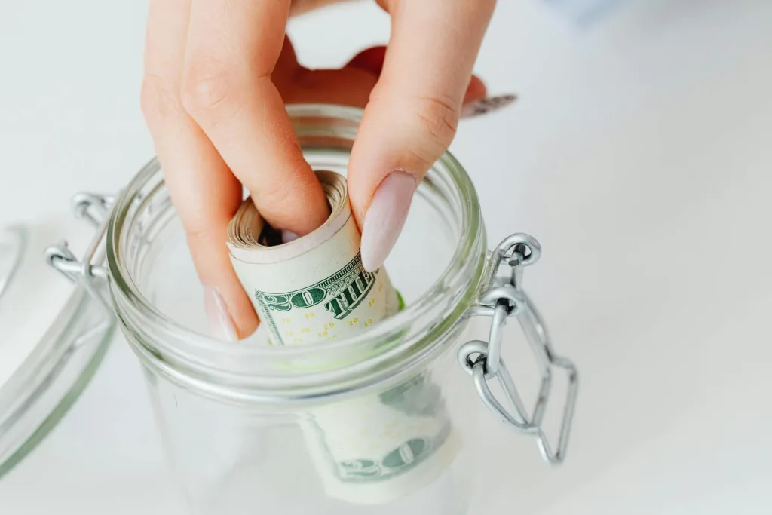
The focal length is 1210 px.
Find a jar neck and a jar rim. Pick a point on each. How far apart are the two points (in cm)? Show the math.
Jar neck: at (317, 358), depth ≈ 23.8 cm
Jar rim: at (393, 326), depth ≈ 24.0 cm
Difference across the image ≈ 1.6 cm
Depth difference = 24.0 − 23.8 = 0.2 cm
Straight-line distance = √(difference across the image² + depth difference²) = √(1.6² + 0.2²) = 1.6 cm
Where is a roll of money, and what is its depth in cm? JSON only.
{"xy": [341, 310], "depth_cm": 24.8}
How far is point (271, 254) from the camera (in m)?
0.239
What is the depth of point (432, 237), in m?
0.305
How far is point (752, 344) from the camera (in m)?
0.311
